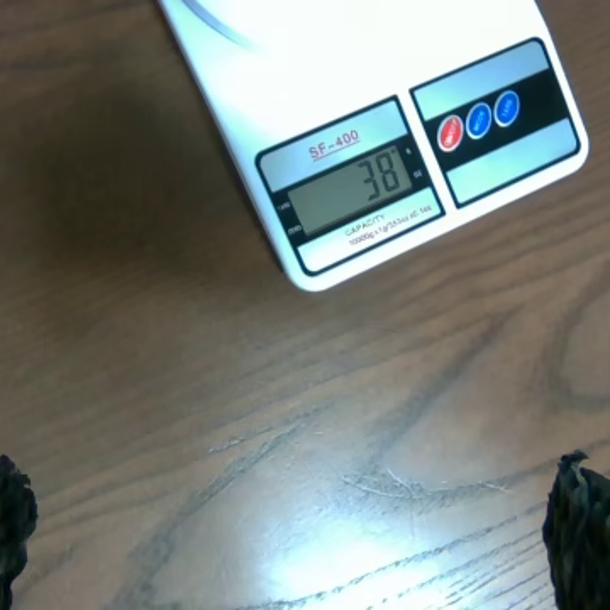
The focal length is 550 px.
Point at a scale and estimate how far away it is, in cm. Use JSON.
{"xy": [393, 104], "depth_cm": 23.3}
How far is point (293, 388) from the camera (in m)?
0.24
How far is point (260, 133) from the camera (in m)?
0.22
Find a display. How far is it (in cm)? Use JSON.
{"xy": [370, 180], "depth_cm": 23.2}
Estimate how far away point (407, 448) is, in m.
0.24
